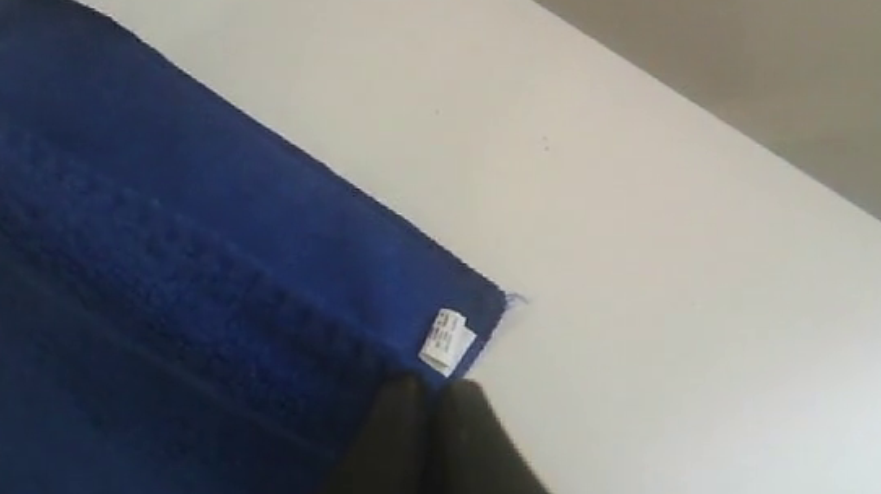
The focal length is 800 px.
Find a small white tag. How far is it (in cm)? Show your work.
Location: (447, 337)
Edges: (430, 330), (465, 353)
Size in pixels = √((465 − 430)² + (353 − 330)²) = 42 px
Physical size ≈ 1.9 cm
Depth = focal length × physical size / size in pixels = 800 × 1.9 / 42 = 36.2 cm
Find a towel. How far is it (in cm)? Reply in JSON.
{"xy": [121, 361], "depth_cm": 31.4}
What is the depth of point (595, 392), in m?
0.374
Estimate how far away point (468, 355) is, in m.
0.363
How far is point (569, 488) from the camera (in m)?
0.347
